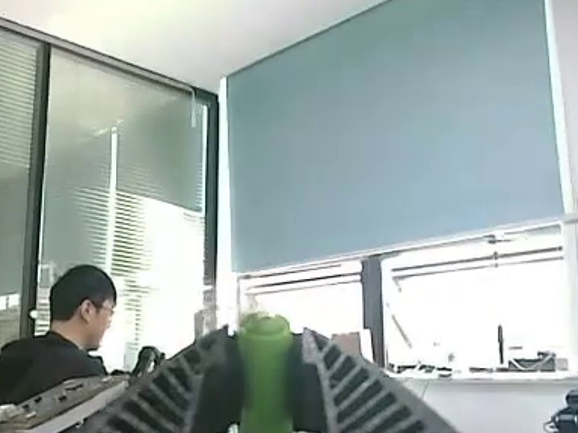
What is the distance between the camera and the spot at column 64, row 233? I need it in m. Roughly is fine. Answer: 3.11 meters.
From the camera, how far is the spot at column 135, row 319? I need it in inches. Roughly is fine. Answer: 127 inches.
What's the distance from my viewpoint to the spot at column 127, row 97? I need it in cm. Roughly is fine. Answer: 337 centimeters.
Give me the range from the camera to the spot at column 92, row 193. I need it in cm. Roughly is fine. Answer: 321 centimeters.
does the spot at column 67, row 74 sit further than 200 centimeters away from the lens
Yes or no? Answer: Yes.
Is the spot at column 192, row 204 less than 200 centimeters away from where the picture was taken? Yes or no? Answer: No.
